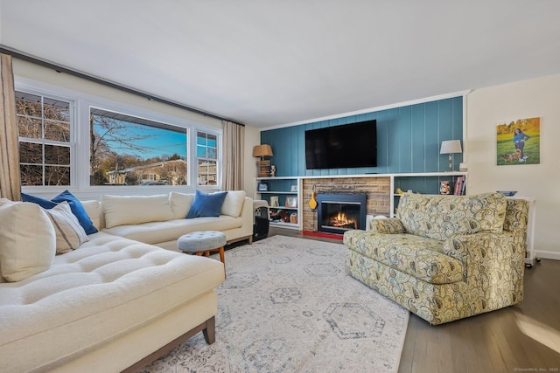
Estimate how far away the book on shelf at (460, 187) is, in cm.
328.4
